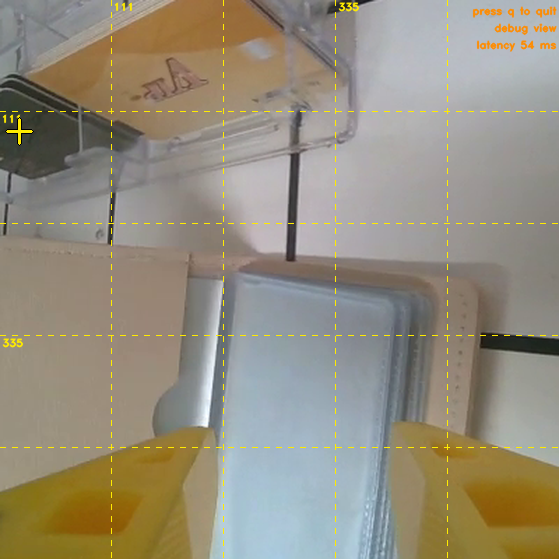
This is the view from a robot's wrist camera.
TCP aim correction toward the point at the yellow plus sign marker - 4 inches to the left, 1 inch up.
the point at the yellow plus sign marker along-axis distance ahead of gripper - 6 inches.
